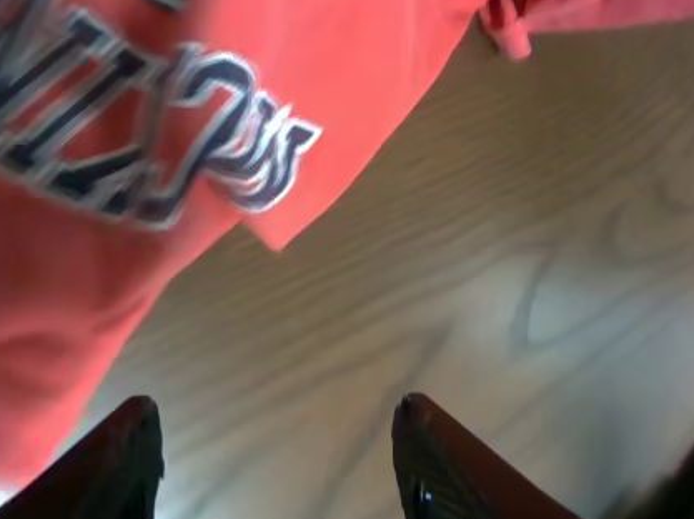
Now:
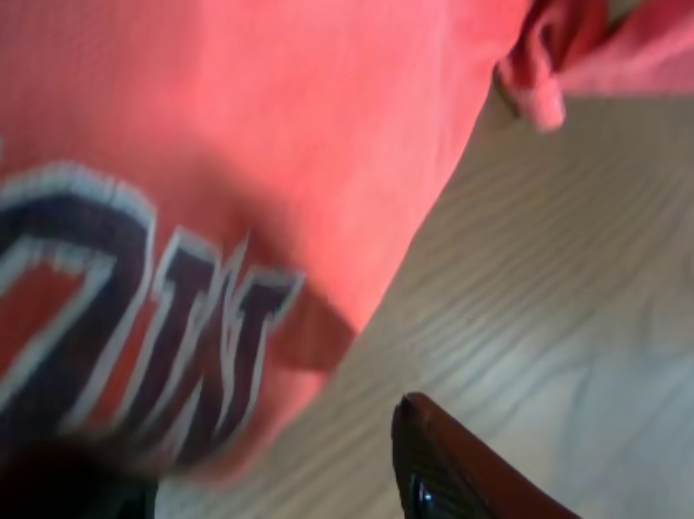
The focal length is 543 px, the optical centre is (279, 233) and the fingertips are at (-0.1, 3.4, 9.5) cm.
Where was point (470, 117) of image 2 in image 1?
[446, 50]
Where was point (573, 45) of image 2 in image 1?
out of view
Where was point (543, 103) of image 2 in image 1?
[512, 41]
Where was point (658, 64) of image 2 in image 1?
[589, 5]
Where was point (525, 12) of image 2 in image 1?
out of view
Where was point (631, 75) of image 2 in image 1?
[569, 15]
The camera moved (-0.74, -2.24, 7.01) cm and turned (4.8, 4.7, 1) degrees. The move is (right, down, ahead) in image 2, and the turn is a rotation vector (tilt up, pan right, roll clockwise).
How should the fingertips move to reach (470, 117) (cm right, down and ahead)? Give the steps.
In image 1: (446, 50)
Lens distortion: small
With the camera's turn undone = (446, 50) rotated by (-4.8, -4.7, -1) degrees = (392, 100)
Parallax in x = 392 - 470 = -78 px
Pixels from centre = 392 - 279 = 113 px
Depth = (focal length * move right - pixels from centre * move ahead) / parallax = (543 * (-0.74) - 113 * 7.01) / (-78) = (-401.82 - 792.13) / (-78) = -1193.95 / (-78) = 15.3 cm
Right of the camera = (x - centre x) * depth / focal length = (470 - 279) * 15.3 / 543 = 5.4 cm
Down from the camera = (y - centre y) * depth / focal length = (117 - 233) * 15.3 / 543 = -3.3 cm
From the fingertips = (right, down, depth) - fingertips = (5.4, -3.3, 15.3) - (-0.1, 3.4, 9.5) = (5.5, -6.7, 5.8) cm
Is that point where the fingertips would close? no
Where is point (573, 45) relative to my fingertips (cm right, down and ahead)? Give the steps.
In image 1: out of view, so can't triangulate
Depth by eye: about 17.0 cm
Right of the camera = (x - centre x) * depth / focal length = (573 - 279) * 17.0 / 543 = 9.2 cm
Down from the camera = (y - centre y) * depth / focal length = (45 - 233) * 17.0 / 543 = -5.9 cm
From the fingertips = (right, down, depth) - fingertips = (9.2, -5.9, 17.0) - (-0.1, 3.4, 9.5) = (9.3, -9.3, 7.5) cm
Is that point where the fingertips would close? no
